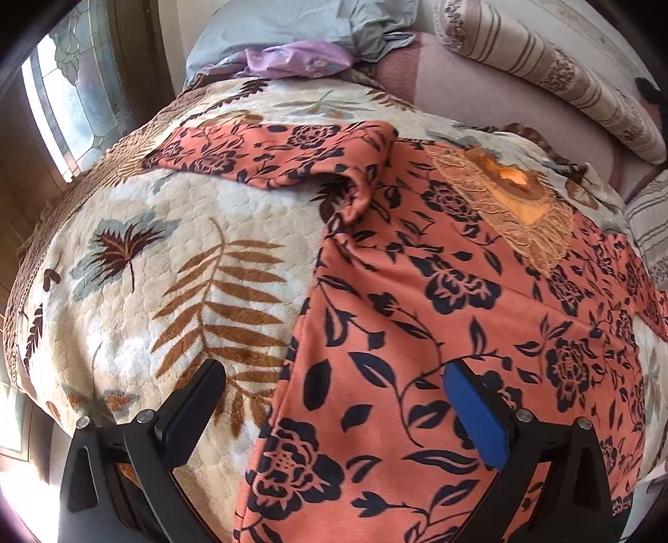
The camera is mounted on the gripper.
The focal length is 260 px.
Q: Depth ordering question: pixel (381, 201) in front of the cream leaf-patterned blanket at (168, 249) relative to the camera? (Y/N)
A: N
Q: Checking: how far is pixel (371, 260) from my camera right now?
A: 19.3cm
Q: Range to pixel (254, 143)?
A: 29.8cm
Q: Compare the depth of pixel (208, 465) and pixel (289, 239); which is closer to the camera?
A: pixel (208, 465)
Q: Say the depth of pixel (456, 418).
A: 13.6cm
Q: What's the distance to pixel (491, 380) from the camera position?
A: 15.2cm
